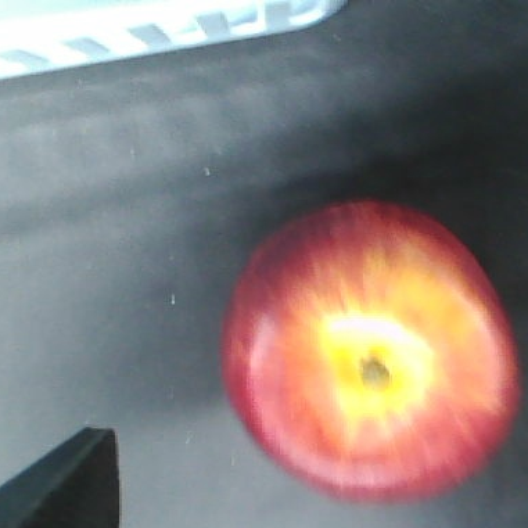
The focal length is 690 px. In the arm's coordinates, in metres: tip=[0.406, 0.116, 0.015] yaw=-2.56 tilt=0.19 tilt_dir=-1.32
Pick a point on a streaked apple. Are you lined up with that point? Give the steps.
Streaked apple: pixel (370, 354)
Going straight down, the gripper lands at: (330, 401)
Error right in the image ≈ 0.009 m
Error up in the image ≈ 0.012 m
Image right, in the arm's axes = (cos(yaw), sin(yaw)) = (cos(-2.56), sin(-2.56)) = (-0.836, -0.549)
Image up, in the arm's axes = (-sin(yaw), cos(yaw)) = (0.549, -0.836)
Move = error right · image right + error up · image up = 0.009 · (-0.836, -0.549) + 0.012 · (0.549, -0.836) = (-0.001, -0.015) m
Goal = tip + move = (0.406, 0.116) + (-0.001, -0.015) = (0.405, 0.101) m
Distance to move = √((-0.001)² + (-0.015)²) = 0.015 m
Lined up (within 0.02 m)? 0.015 < 0.02, so yes
